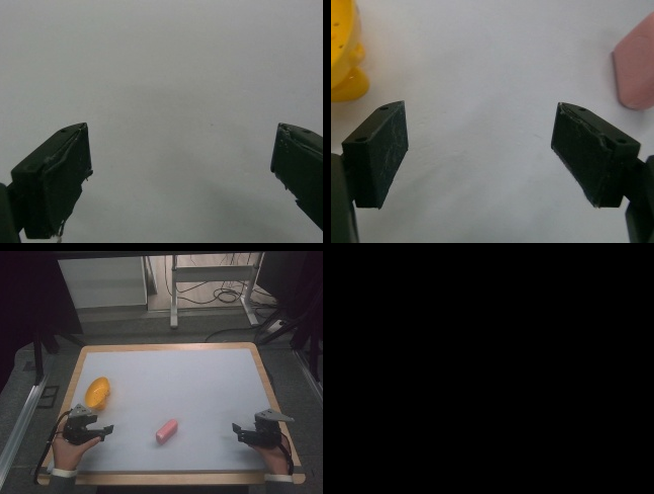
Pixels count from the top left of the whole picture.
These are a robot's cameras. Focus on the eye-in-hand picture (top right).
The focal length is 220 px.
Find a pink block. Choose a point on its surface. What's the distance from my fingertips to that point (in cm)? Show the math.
Where the fingertips would meet: at (476, 112), depth ≈ 10.8 cm
Pink block: at (648, 58), depth ≈ 18.1 cm
Ahead = object depth - fingertip depth = 18.1 - 10.8 = 7.3 cm
Right of the fingertips ≈ 14.7 cm
Down from the fingertips ≈ -4.8 cm
Total distance = sqrt(ahead^2 + right^2 + down^2) = sqrt(7.3^2 + 14.7^2 + (-4.8)^2) = 17.1 cm
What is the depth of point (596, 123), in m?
0.085
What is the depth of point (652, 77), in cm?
17.2
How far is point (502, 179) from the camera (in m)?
0.156
